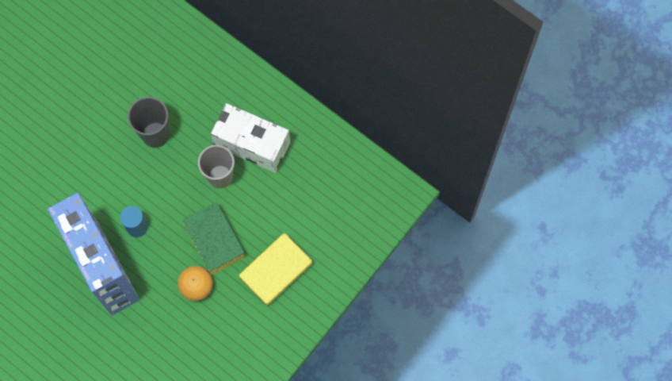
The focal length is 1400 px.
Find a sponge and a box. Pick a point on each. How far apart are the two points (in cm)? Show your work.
Sponge: pixel (276, 269), depth ~ 255.0 cm
Box: pixel (93, 254), depth ~ 237.0 cm
Gap in the image plane ~ 30.2 cm
Depth gap = 255.0 - 237.0 = 18.0 cm
Distance = sqrt(gap in the image plane**2 + depth gap**2) = sqrt(30.2**2 + 18.0**2) = 35.2 cm
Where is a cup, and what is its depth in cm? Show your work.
Location: (216, 166)
Opposite edges: (215, 145), (215, 187)
Apparent size = 187 - 145 = 42 px
Actual size ~ 7.8 cm
Distance from the camera = focal length * actual size / apparent size = 1400 * 7.8 / 42 = 260.0 cm
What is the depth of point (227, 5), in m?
3.31
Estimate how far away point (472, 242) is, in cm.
341.8
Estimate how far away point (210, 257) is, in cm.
255.1
